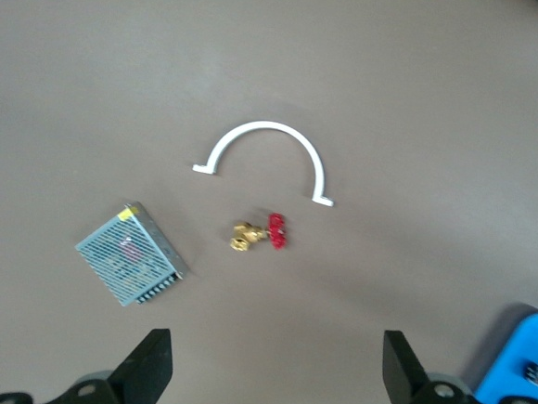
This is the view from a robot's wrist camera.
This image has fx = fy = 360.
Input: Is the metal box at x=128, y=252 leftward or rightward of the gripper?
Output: left
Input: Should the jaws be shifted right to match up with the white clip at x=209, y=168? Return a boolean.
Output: false
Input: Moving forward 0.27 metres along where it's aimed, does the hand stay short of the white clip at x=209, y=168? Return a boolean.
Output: true
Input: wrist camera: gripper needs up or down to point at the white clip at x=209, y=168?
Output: up
